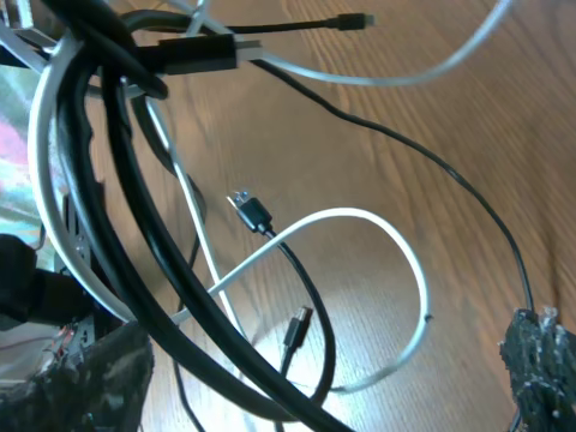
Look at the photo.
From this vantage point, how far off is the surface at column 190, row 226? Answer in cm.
The surface at column 190, row 226 appears at a camera distance of 51.4 cm.
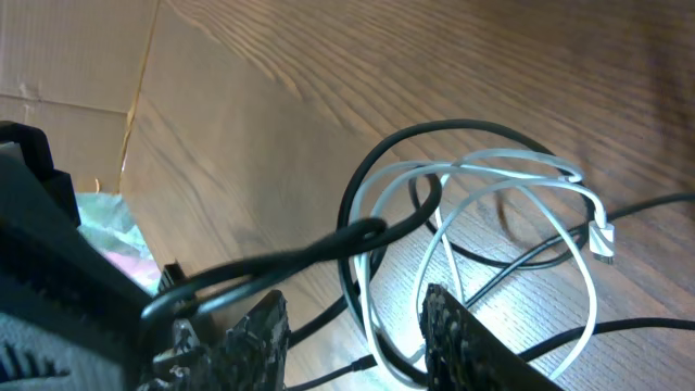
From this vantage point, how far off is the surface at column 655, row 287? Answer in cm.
The surface at column 655, row 287 appears at a camera distance of 20.7 cm.
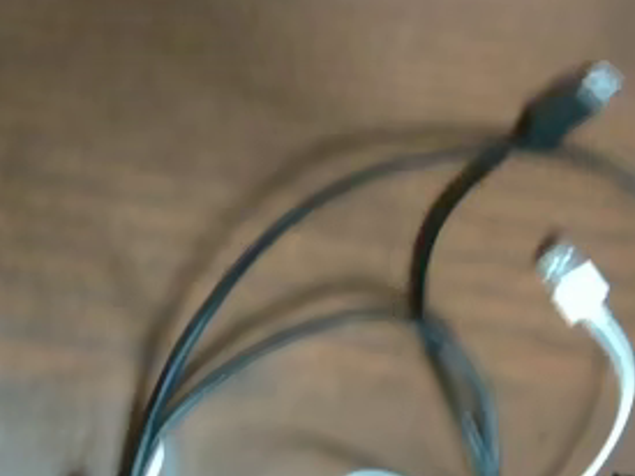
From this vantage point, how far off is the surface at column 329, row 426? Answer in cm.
The surface at column 329, row 426 appears at a camera distance of 25.9 cm.
